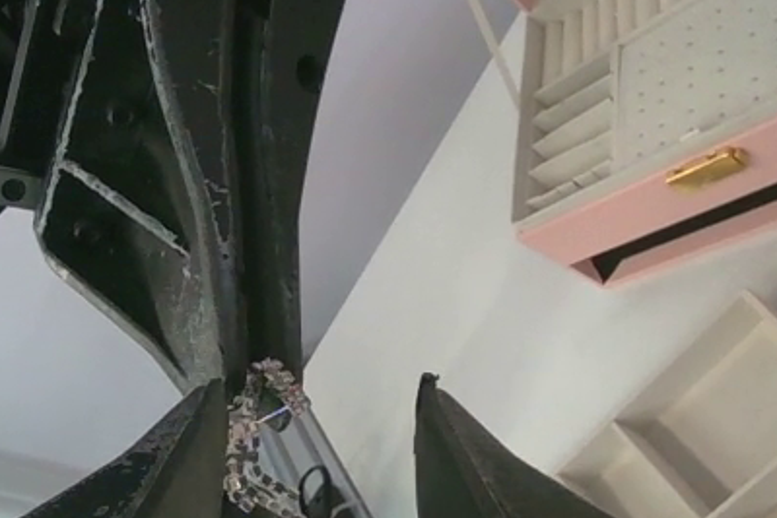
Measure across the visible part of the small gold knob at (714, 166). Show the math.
Physical size: about 3.7 cm
Edges: (670, 185), (747, 153)
Size in pixels = sqrt((747 - 670)^2 + (185 - 153)^2) = 83 px
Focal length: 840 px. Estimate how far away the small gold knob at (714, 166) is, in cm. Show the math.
Distance from the camera = focal length * physical size / size in pixels = 840 * 3.7 / 83 = 37.4 cm
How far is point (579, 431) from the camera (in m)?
0.49
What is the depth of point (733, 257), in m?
0.45
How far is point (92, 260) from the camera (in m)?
0.20
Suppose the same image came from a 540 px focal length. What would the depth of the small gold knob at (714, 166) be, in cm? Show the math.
Distance from the camera = focal length * physical size / size in pixels = 540 * 3.7 / 83 = 24.1 cm
